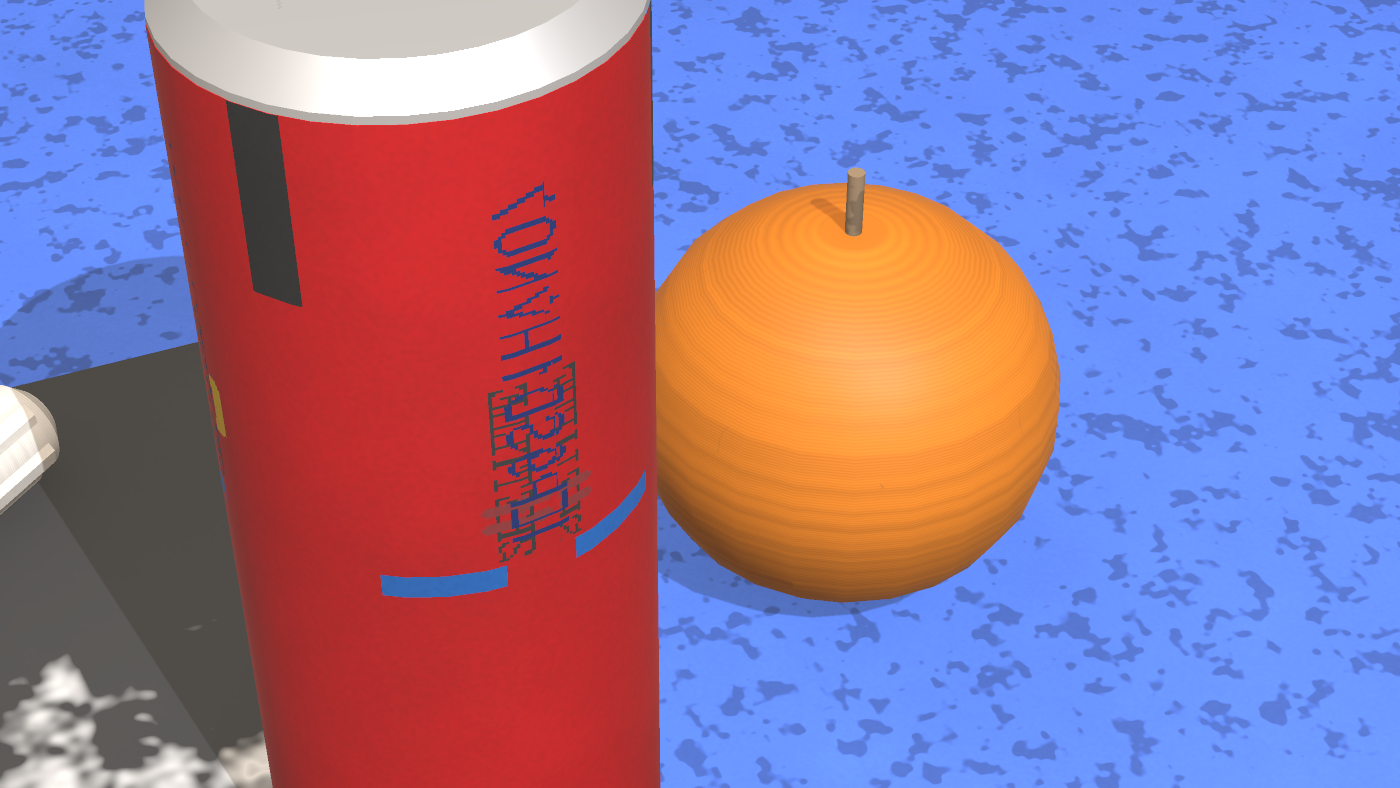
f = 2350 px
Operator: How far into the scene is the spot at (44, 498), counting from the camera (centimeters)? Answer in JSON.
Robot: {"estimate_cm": 37.9}
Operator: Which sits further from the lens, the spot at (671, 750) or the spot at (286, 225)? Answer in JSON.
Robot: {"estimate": "spot at (671, 750)"}
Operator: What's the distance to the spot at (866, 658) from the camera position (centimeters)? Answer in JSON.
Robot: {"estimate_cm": 35.6}
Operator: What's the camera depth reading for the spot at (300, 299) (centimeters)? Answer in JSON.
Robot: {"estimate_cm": 24.3}
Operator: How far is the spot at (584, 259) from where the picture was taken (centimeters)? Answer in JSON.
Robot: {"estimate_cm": 24.8}
